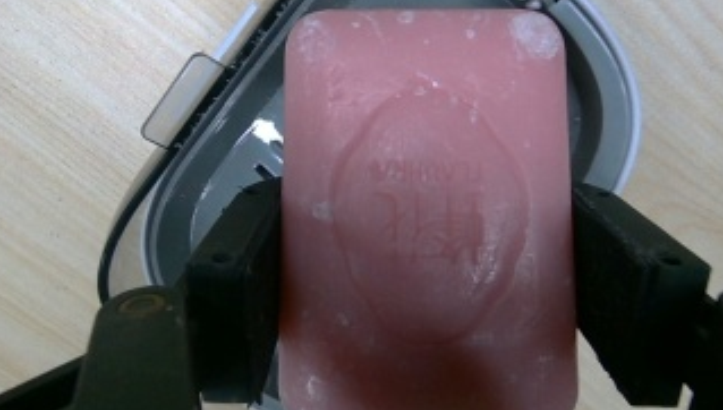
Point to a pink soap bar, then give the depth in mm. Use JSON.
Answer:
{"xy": [429, 218], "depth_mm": 82}

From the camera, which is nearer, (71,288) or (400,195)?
(400,195)

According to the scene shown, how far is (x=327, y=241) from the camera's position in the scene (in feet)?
0.277

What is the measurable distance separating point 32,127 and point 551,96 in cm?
16.3

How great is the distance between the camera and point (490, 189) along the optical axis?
0.082 m

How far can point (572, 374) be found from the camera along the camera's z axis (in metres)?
0.086

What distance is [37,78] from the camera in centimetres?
15.8

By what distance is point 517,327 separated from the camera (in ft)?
0.275

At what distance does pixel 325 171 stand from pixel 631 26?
116 millimetres

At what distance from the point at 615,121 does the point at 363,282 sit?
4.04 inches

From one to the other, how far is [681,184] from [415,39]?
0.406ft

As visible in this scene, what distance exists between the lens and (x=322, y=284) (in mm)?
86

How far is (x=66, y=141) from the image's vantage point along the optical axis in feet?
0.540

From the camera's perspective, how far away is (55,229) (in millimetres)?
176

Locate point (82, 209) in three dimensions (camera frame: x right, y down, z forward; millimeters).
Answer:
(-96, 1, 173)

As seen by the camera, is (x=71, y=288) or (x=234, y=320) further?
(x=71, y=288)

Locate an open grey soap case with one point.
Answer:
[613,82]

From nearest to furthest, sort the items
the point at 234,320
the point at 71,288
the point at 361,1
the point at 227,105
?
the point at 234,320 < the point at 361,1 < the point at 227,105 < the point at 71,288

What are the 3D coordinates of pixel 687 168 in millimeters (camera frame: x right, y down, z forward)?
(106, -12, 155)
